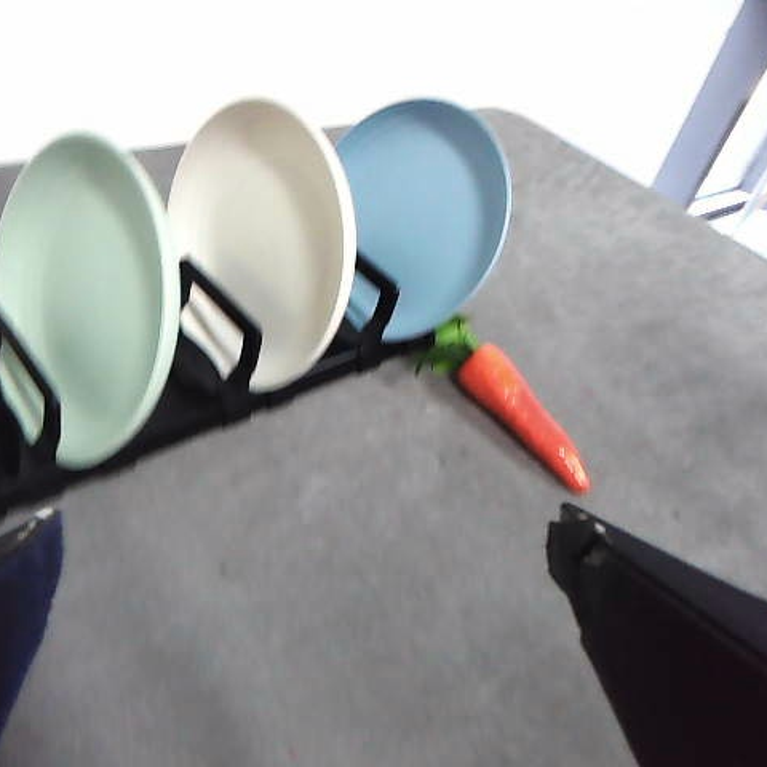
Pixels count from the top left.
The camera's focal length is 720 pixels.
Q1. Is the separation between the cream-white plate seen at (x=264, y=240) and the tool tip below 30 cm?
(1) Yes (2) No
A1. 2

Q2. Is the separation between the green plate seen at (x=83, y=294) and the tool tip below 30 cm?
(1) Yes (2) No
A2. 2

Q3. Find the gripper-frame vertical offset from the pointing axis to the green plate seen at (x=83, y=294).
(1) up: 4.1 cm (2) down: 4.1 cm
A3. 2

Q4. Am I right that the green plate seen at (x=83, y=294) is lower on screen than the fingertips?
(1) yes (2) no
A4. 2

